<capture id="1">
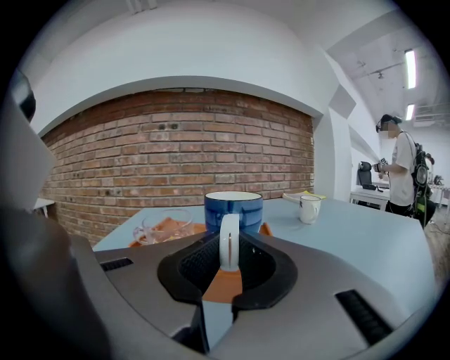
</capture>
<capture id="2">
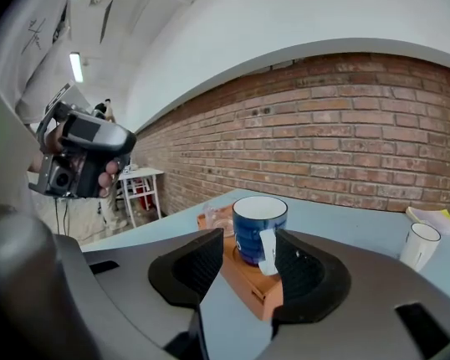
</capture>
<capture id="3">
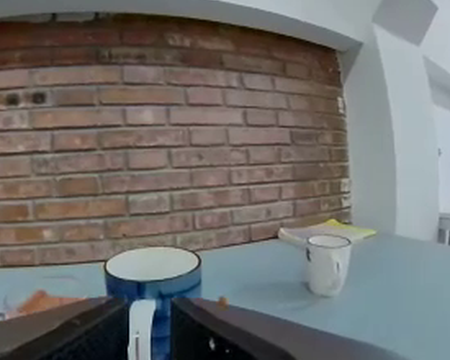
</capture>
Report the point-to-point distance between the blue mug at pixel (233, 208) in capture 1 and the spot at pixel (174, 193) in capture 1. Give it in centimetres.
51.3
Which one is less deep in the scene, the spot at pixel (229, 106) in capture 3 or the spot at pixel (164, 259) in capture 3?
spot at pixel (164, 259) in capture 3
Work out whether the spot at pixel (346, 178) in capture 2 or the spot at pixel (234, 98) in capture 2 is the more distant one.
spot at pixel (234, 98) in capture 2
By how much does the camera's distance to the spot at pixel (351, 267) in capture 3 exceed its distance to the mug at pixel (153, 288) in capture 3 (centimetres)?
39.8
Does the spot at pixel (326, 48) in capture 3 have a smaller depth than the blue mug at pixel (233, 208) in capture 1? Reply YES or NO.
NO
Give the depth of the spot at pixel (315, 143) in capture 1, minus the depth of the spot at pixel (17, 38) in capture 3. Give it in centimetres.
28.3
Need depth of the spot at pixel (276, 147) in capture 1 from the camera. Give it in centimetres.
65.4
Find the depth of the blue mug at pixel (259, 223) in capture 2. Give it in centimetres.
13.8
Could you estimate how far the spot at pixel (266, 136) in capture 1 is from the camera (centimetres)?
63.0
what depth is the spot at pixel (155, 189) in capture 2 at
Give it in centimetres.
155.4
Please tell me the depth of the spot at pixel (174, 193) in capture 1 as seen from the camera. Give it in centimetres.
53.0
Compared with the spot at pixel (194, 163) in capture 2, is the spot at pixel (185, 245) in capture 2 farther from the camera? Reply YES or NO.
NO
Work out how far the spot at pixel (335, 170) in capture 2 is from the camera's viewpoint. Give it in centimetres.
39.8
